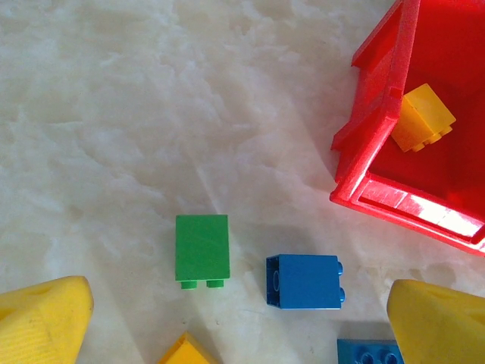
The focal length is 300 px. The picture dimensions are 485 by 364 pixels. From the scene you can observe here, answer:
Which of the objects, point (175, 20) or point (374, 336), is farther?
point (175, 20)

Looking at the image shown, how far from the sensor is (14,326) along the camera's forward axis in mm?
63

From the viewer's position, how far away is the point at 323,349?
0.199 metres

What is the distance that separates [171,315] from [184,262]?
0.149 feet

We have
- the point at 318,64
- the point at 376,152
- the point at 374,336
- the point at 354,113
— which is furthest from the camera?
the point at 318,64

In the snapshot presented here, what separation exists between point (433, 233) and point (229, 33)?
23.0cm

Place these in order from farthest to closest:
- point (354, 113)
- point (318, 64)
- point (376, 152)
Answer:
point (318, 64) > point (354, 113) > point (376, 152)

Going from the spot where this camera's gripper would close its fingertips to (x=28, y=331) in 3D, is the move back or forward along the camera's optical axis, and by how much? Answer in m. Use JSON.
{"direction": "back", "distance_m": 0.026}

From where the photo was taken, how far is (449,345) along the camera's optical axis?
0.226ft

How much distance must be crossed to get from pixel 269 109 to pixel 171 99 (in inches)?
3.14

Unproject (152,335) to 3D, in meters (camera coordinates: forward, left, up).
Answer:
(0.186, 0.053, -0.094)

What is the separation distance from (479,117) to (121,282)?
309 millimetres

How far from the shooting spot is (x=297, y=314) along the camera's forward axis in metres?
0.203

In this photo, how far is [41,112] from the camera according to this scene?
216 mm

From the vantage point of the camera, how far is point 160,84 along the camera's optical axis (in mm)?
239

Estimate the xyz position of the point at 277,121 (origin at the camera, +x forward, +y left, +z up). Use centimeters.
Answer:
(24.6, -3.3, 5.2)

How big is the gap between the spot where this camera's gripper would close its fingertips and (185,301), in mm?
115

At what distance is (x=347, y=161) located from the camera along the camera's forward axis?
220 mm

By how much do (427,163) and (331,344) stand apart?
0.170 metres

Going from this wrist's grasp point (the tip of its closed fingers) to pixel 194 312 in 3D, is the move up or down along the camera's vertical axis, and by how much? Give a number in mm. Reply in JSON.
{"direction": "down", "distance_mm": 49}

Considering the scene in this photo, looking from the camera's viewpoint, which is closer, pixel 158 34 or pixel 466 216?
pixel 466 216

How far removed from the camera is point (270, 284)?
20.3 centimetres

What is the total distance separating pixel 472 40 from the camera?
0.797 ft

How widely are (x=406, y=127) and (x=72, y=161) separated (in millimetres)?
256

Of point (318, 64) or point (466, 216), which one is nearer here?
point (466, 216)

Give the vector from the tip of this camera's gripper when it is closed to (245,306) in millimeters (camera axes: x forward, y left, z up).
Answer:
(106, -4, -48)

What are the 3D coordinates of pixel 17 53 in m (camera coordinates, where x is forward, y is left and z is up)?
(0.226, 0.169, 0.100)
